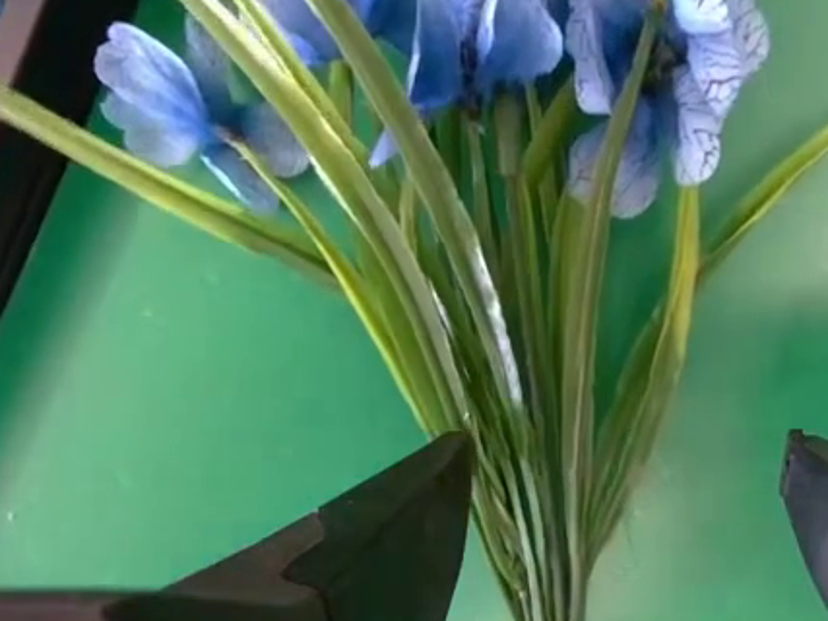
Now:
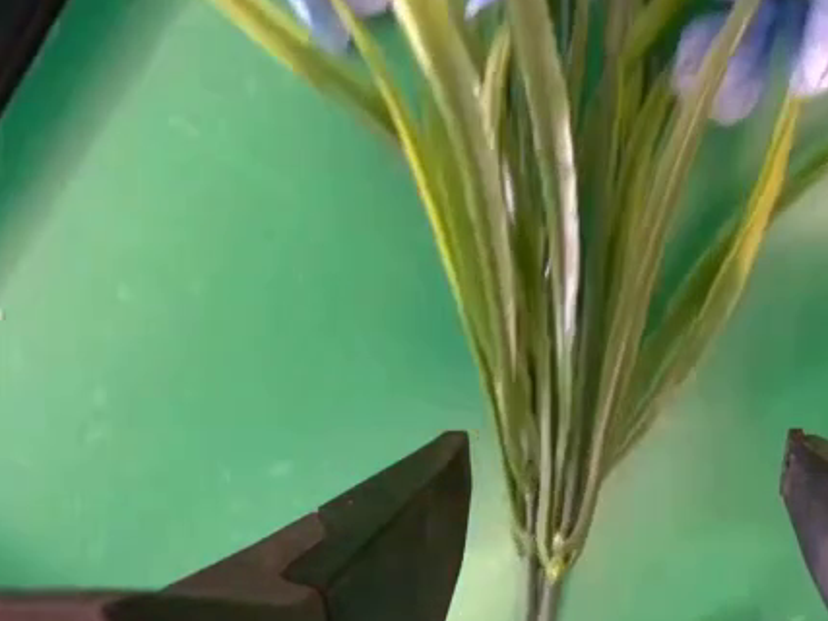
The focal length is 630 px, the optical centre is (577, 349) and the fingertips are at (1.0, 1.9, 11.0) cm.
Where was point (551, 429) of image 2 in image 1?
[527, 526]
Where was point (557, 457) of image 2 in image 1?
[538, 549]
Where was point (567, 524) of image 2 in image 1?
[562, 615]
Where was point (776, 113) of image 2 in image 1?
[675, 200]
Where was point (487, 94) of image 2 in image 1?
[403, 227]
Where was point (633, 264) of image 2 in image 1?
[571, 355]
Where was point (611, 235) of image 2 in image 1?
[551, 336]
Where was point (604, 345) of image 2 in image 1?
[559, 432]
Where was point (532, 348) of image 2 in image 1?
[494, 456]
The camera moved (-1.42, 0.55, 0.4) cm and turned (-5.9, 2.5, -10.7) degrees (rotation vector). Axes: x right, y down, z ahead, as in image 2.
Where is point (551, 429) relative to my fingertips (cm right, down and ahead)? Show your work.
Match in image 1: (527, 526)
Lens distortion: small
Corrected for the turn = (527, 526) rotated by (5.9, -2.5, 10.7) degrees = (475, 444)
Disparity in x = 475 - 551 = -76 px
Pixels from centre = 475 - 577 = -102 px
Depth = (focal length · move right - pixels from centre · move ahead) / disparity = (630 · (-1.42) - (-102) · 0.4) / (-76) = (-894.6 - (-40.8)) / (-76) = -853.8 / (-76) = 11.2 cm
Right of the camera = (x - centre x) · depth / focal length = (551 - 577) · 11.2 / 630 = -0.5 cm
Down from the camera = (y - centre y) · depth / focal length = (429 - 349) · 11.2 / 630 = 1.4 cm
Offset = (right, down, depth) - fingertips = (-0.5, 1.4, 11.2) - (1.0, 1.9, 11.0) = (-1.5, -0.5, 0.2) cm
Between the fingers? yes
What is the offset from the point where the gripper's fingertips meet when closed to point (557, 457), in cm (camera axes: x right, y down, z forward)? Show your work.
Match in image 1: (538, 549)
Lens distortion: small
Corrected for the turn = (538, 549) rotated by (5.9, -2.5, 10.7) degrees = (482, 468)
Disparity in x = 482 - 557 = -75 px
Pixels from centre = 482 - 577 = -95 px
Depth = (focal length · move right - pixels from centre · move ahead) / disparity = (630 · (-1.42) - (-95) · 0.4) / (-75) = (-894.6 - (-38)) / (-75) = -856.6 / (-75) = 11.4 cm
Right of the camera = (x - centre x) · depth / focal length = (557 - 577) · 11.4 / 630 = -0.4 cm
Down from the camera = (y - centre y) · depth / focal length = (457 - 349) · 11.4 / 630 = 2.0 cm
Offset = (right, down, depth) - fingertips = (-0.4, 2.0, 11.4) - (1.0, 1.9, 11.0) = (-1.4, 0.1, 0.4) cm
Between the fingers? yes
